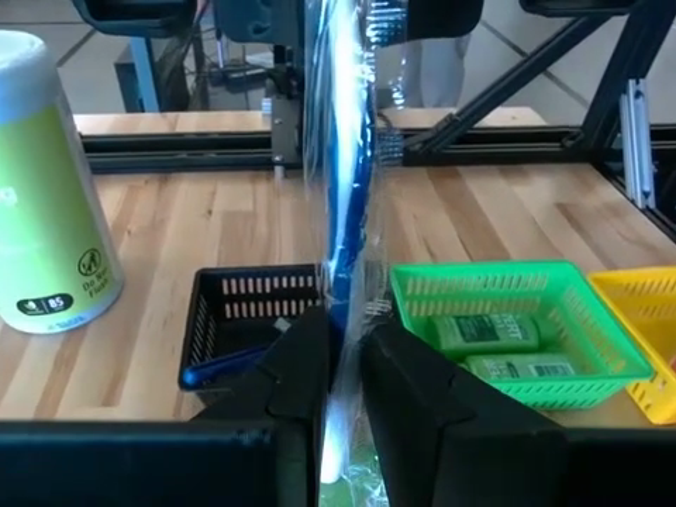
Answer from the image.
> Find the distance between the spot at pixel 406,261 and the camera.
0.467 m
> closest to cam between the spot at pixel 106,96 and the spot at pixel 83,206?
the spot at pixel 83,206
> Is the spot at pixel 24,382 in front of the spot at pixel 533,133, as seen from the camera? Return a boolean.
true
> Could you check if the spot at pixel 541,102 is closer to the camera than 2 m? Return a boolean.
false
